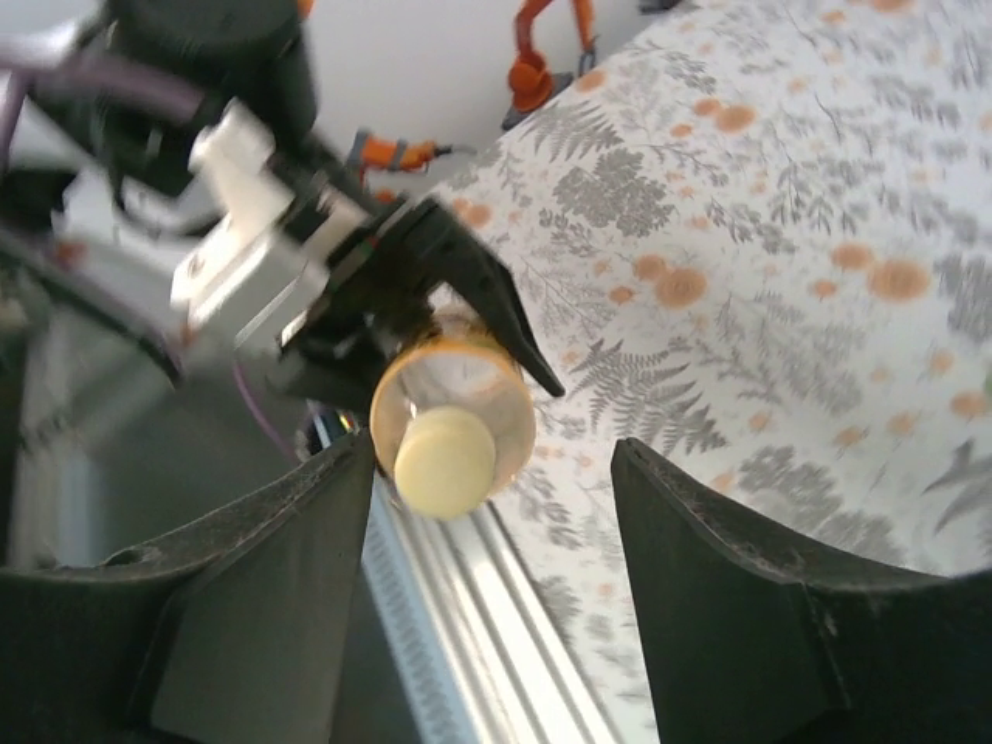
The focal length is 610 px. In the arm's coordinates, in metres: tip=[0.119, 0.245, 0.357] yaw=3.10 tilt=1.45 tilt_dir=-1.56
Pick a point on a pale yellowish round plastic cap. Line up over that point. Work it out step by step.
Pale yellowish round plastic cap: pixel (445, 461)
Going straight down, the gripper lands at: (712, 649)
Error right in the picture ≈ -0.025 m
Error up in the picture ≈ 0.010 m
Picture right, in the arm's axes = (cos(yaw), sin(yaw)) = (cos(3.10), sin(3.10)) = (-0.999, 0.042)
Picture up, in the arm's axes = (-sin(yaw), cos(yaw)) = (-0.042, -0.999)
Move = error right × picture right + error up × picture up = -0.025 × (-0.999, 0.042) + 0.010 × (-0.042, -0.999) = (0.025, -0.011) m
New position = tip + move = (0.119, 0.245) + (0.025, -0.011) = (0.144, 0.234) m
Length of the move = √(0.025² + (-0.011)²) = 0.027 m
Lined up before moving (within 0.02 m)? 0.027 ≥ 0.02, so no
